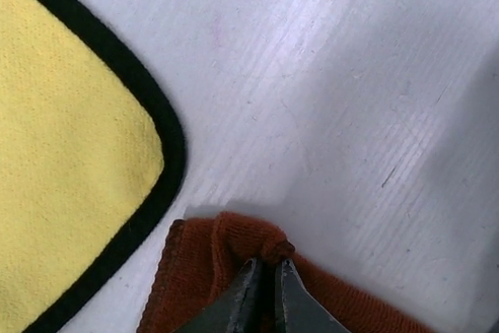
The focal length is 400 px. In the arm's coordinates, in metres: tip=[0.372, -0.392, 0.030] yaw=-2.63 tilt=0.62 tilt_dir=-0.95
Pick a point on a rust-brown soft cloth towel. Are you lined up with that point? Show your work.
Rust-brown soft cloth towel: at (206, 253)
Spot straight below the gripper: (272, 257)
Gap right in the image ≈ -0.025 m
Gap up in the image ≈ 0.000 m
Image right, in the arm's axes = (cos(yaw), sin(yaw)) = (cos(-2.63), sin(-2.63)) = (-0.872, -0.490)
Image up, in the arm's axes = (-sin(yaw), cos(yaw)) = (0.490, -0.872)
Move = gap right × image right + gap up × image up = -0.025 × (-0.872, -0.490) + 0.000 × (0.490, -0.872) = (0.022, 0.012) m
Goal = tip + move = (0.372, -0.392) + (0.022, 0.012) = (0.394, -0.380) m
Distance to move = √(0.022² + 0.012²) = 0.025 m
Lined up (within 0.02 m)? 0.025 ≥ 0.02, so no
